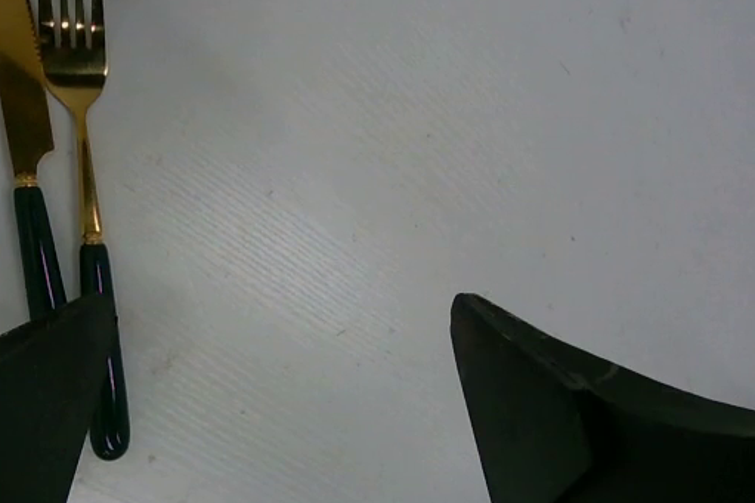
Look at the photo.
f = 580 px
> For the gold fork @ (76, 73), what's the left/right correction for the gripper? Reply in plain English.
The left/right displacement of the gold fork @ (76, 73) relative to the tool tip is 8.4 cm left.
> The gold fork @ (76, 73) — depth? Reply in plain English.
The distance between the lens and the gold fork @ (76, 73) is 21.8 cm.
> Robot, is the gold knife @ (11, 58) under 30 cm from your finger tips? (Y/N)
Y
